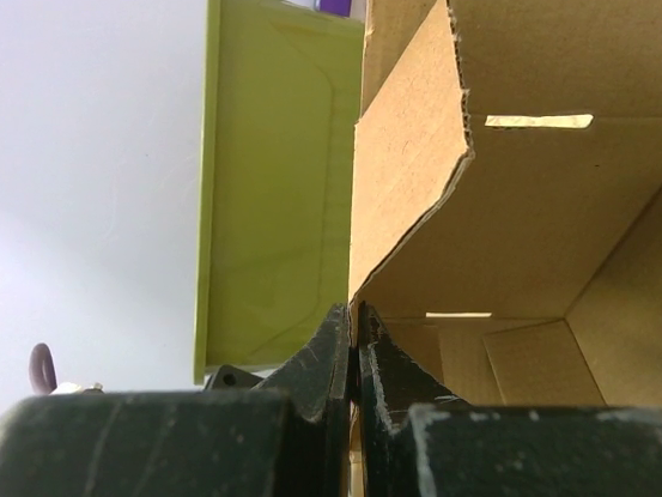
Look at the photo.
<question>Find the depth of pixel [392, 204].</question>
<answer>Its depth is about 9.7 cm.</answer>
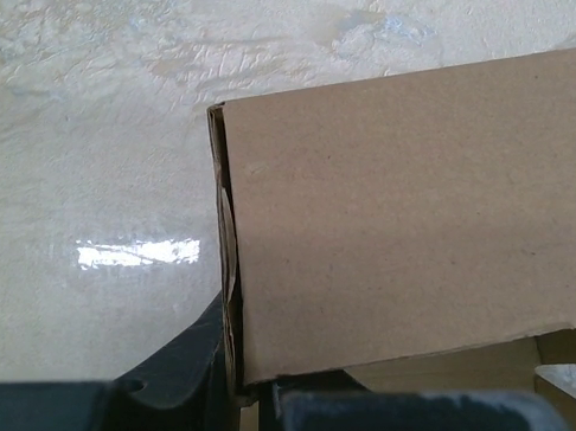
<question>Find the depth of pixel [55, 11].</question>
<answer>Its depth is about 20.9 cm.</answer>
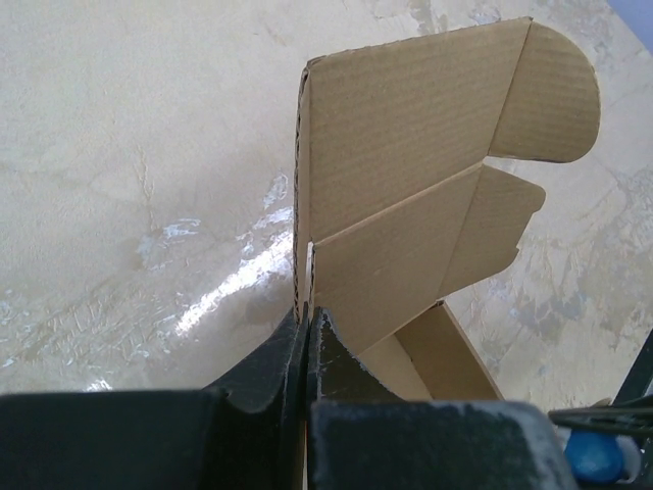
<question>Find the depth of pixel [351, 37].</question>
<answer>Its depth is about 36.6 cm.</answer>
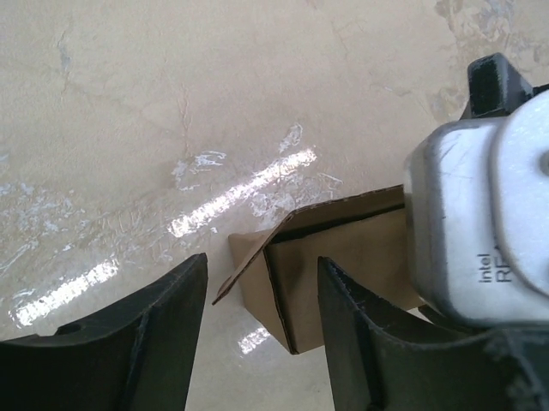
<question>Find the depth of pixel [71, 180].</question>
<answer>Its depth is about 24.2 cm.</answer>
